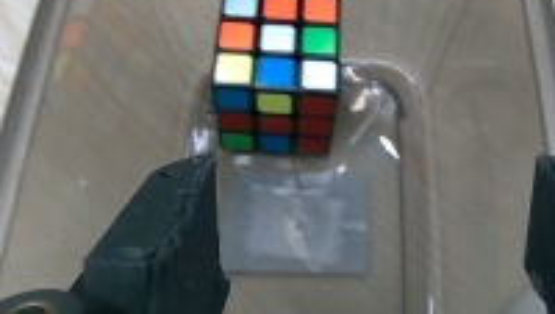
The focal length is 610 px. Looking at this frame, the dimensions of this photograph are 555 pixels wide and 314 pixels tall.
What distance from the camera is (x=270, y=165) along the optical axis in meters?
0.31

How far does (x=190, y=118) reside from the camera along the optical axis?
32.6cm

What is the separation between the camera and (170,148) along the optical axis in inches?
12.17

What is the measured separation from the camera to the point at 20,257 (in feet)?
0.56

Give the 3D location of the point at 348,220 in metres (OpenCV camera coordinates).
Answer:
(0.035, 0.031, 0.295)

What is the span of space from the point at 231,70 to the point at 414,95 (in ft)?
0.37

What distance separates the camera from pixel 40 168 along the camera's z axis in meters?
0.18

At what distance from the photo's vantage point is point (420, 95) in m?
0.33

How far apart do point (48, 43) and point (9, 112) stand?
2.6 centimetres

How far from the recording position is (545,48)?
0.594 feet

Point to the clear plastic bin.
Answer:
(31, 170)

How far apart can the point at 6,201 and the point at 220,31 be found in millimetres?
133

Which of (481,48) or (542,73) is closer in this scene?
(542,73)

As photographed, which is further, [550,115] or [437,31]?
[437,31]

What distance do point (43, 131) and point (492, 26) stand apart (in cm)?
16.0

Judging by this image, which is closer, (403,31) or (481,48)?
(481,48)

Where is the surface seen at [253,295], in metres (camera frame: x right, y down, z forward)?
(-0.010, 0.065, 0.283)

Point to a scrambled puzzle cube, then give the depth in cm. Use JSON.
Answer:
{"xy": [276, 73], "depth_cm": 26.1}

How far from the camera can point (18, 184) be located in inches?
6.77
